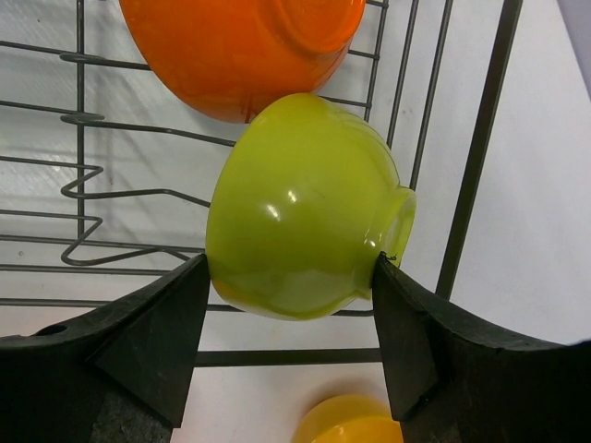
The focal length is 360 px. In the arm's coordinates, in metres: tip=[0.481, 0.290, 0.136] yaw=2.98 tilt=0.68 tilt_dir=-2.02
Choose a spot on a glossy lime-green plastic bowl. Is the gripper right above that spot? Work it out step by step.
Glossy lime-green plastic bowl: pixel (295, 208)
Going straight down, the gripper lands at: (290, 264)
Gap right in the image: about 0.000 m
Gap up in the image: about 0.027 m
Image right, in the arm's axes = (cos(yaw), sin(yaw)) = (cos(2.98), sin(2.98)) = (-0.987, 0.161)
Image up, in the arm's axes = (-sin(yaw), cos(yaw)) = (-0.161, -0.987)
Move = gap right * image right + gap up * image up = 0.000 * (-0.987, 0.161) + 0.027 * (-0.161, -0.987) = (-0.004, -0.027) m
Goal = tip + move = (0.481, 0.290) + (-0.004, -0.027) = (0.477, 0.263) m
Distance to move = sqrt((-0.004)^2 + (-0.027)^2) = 0.027 m
Lined up (within 0.02 m)? 0.027 >= 0.02, so no
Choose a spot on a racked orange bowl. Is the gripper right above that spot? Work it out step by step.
Racked orange bowl: pixel (240, 45)
Going straight down, the gripper lands at: (290, 264)
Gap right in the image: about -0.017 m
Gap up in the image: about 0.084 m
Image right, in the arm's axes = (cos(yaw), sin(yaw)) = (cos(2.98), sin(2.98)) = (-0.987, 0.161)
Image up, in the arm's axes = (-sin(yaw), cos(yaw)) = (-0.161, -0.987)
Move = gap right * image right + gap up * image up = -0.017 * (-0.987, 0.161) + 0.084 * (-0.161, -0.987) = (0.003, -0.086) m
Goal = tip + move = (0.481, 0.290) + (0.003, -0.086) = (0.484, 0.204) m
Distance to move = sqrt(0.003^2 + (-0.086)^2) = 0.086 m
Lined up (within 0.02 m)? 0.086 >= 0.02, so no
